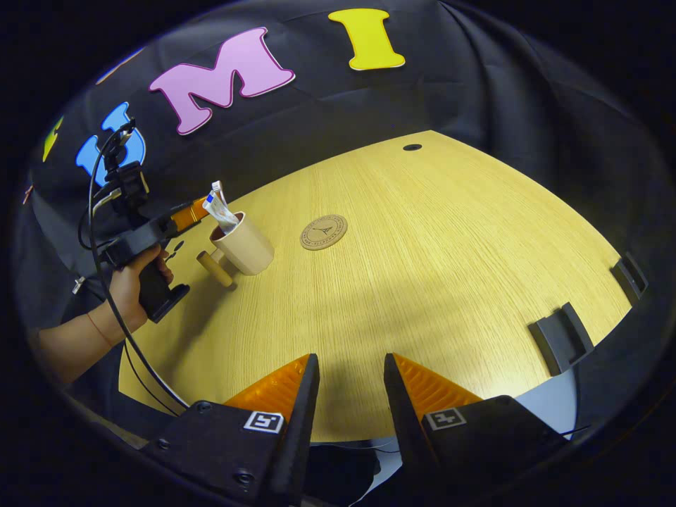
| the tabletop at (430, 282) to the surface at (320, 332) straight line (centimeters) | 14.8 |
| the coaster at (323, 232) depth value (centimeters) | 39.3 |
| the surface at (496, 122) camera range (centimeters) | 44.9 |
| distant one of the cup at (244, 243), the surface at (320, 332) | cup at (244, 243) |
